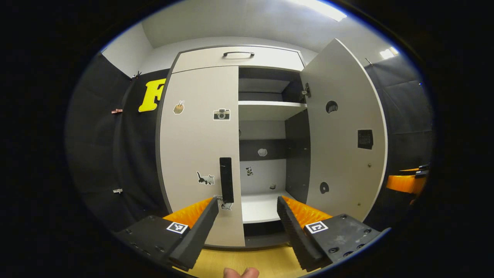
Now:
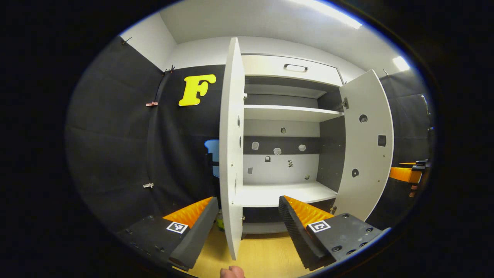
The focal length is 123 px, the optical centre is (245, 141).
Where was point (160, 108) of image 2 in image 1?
[124, 115]
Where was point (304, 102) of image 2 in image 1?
[262, 97]
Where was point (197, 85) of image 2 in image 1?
[156, 90]
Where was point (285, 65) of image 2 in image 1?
[226, 54]
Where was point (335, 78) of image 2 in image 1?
[296, 63]
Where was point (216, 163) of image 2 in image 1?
hidden
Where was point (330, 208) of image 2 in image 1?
hidden
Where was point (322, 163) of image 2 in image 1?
[289, 171]
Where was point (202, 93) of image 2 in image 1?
[159, 97]
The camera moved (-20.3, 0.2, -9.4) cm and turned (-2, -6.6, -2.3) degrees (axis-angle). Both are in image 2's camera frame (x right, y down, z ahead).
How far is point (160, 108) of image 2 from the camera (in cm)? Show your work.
In image 1: (124, 115)
Lens distortion: too large to triangulate
Depth ≈ 80.6 cm
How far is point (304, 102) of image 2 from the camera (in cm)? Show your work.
In image 1: (262, 97)
Lens distortion: too large to triangulate
Depth ≈ 73.5 cm
